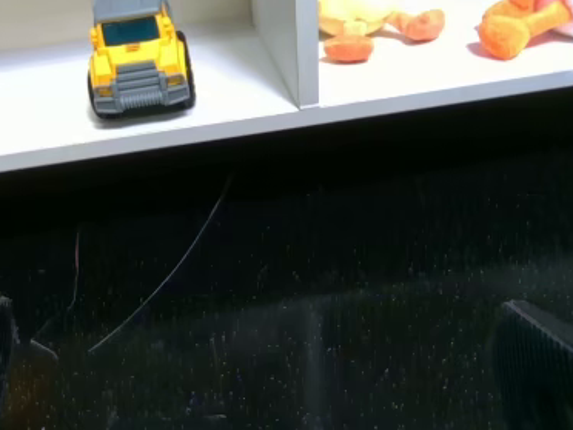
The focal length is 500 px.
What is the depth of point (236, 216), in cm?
37.5
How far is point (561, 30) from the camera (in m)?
0.335
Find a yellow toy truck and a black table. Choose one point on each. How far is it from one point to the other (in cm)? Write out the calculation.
Yellow toy truck: pixel (139, 47), depth ≈ 29.0 cm
Black table: pixel (358, 284), depth ≈ 30.6 cm
Gap in the image plane ≈ 19.3 cm
Depth gap = 30.6 - 29.0 = 1.6 cm
Straight-line distance = sqrt(gap in the image plane^2 + depth gap^2) = sqrt(19.3^2 + 1.6^2) = 19.4 cm
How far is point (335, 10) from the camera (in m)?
0.351
